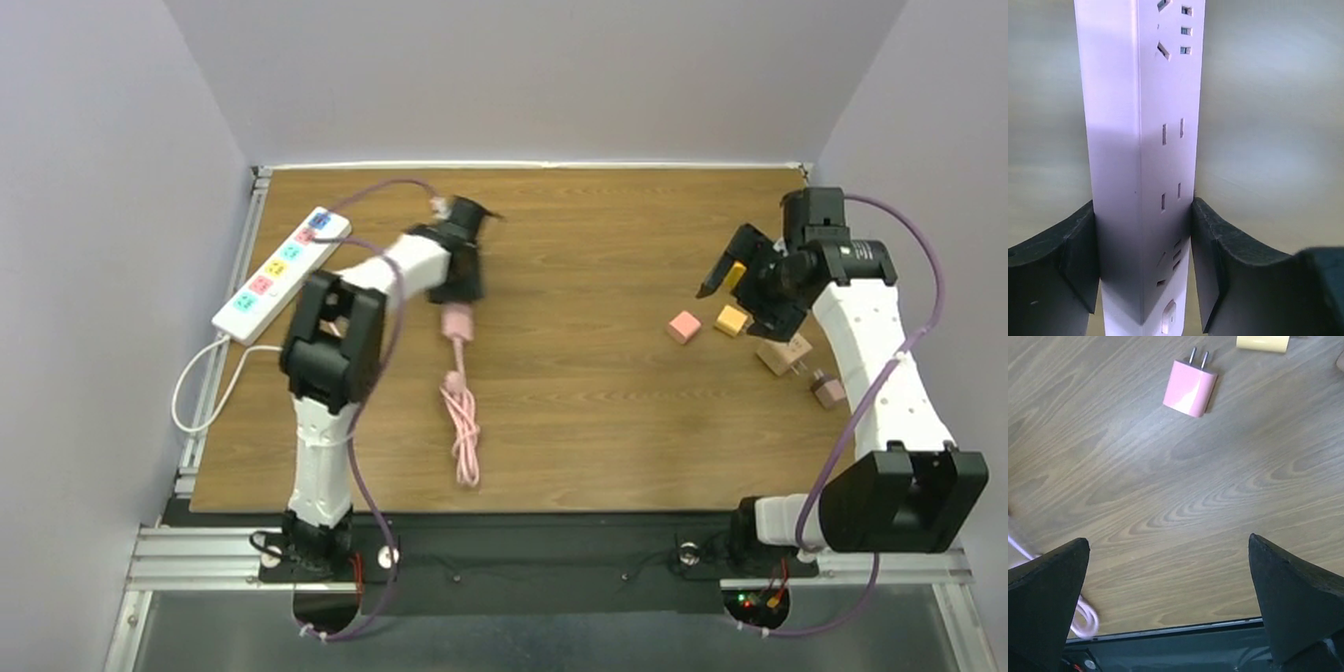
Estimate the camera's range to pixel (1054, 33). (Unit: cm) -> 11.6 cm.
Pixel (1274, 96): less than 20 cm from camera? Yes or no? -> Yes.
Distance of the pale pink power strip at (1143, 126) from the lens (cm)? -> 9.0 cm.
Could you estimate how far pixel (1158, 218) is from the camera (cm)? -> 10.9 cm.
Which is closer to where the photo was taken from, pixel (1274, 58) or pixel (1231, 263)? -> Pixel (1231, 263).
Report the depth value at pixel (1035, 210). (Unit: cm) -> 14.7 cm.
